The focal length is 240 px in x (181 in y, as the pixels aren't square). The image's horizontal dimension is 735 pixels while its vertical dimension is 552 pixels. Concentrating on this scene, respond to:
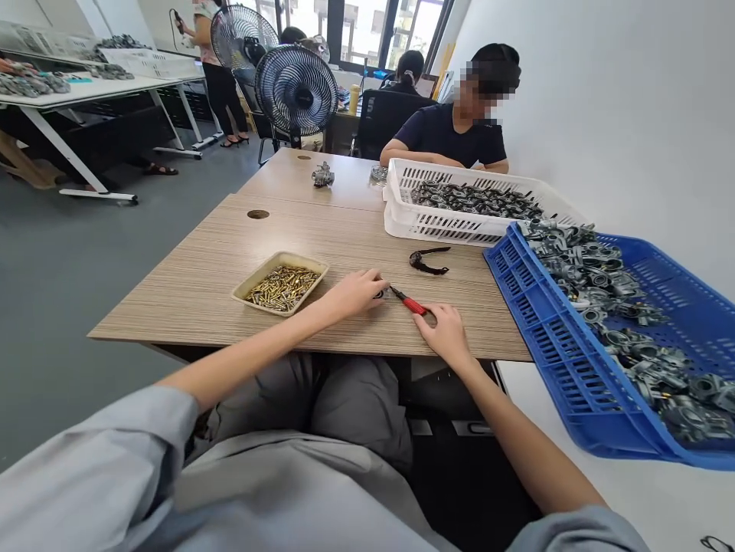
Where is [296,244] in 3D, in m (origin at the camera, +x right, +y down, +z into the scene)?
(-0.349, -0.200, 1.181)

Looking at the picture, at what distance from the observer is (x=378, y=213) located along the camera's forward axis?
3.566 ft

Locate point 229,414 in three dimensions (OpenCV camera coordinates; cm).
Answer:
(-27.9, 36.9, 48.9)

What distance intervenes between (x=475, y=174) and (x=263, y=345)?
1.316m

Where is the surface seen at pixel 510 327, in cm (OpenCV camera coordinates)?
(32.9, 15.8, 56.0)

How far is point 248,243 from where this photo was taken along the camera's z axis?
4.015ft

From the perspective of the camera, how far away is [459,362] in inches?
16.13

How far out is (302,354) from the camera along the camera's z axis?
2.075 ft

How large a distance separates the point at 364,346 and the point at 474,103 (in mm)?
1465

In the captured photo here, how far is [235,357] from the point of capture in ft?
0.699

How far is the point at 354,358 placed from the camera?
25.36 inches

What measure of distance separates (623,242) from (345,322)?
3.235 ft

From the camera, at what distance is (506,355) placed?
502 mm

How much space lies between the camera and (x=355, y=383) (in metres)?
0.578

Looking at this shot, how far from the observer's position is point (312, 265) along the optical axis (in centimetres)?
55.8

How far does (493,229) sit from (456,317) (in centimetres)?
44.0
